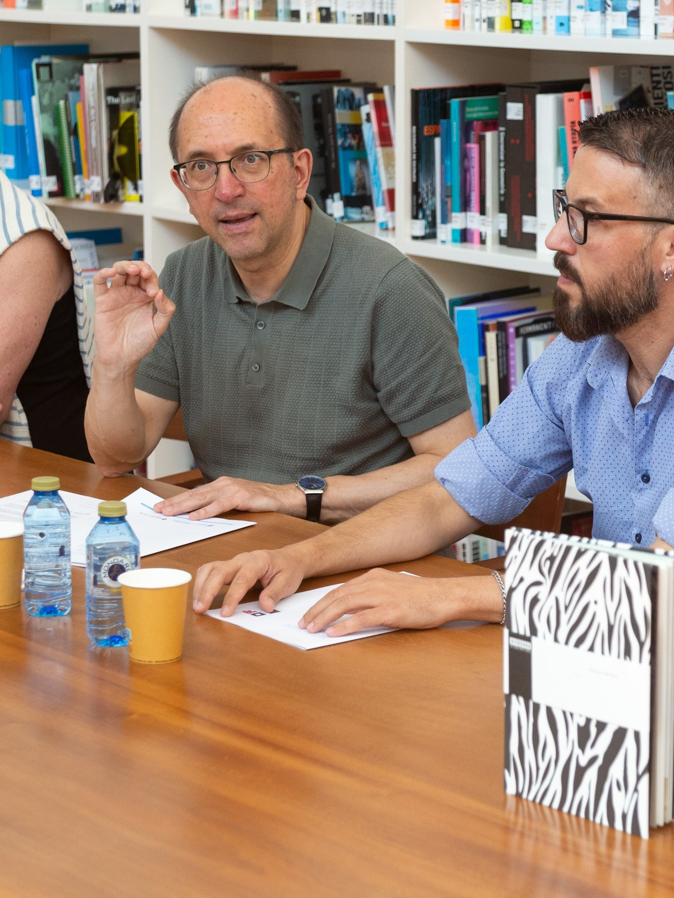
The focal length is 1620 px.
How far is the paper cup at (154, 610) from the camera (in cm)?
162.1
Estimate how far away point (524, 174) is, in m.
3.209
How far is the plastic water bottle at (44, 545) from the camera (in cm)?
179.2
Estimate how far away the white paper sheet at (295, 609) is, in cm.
176.0
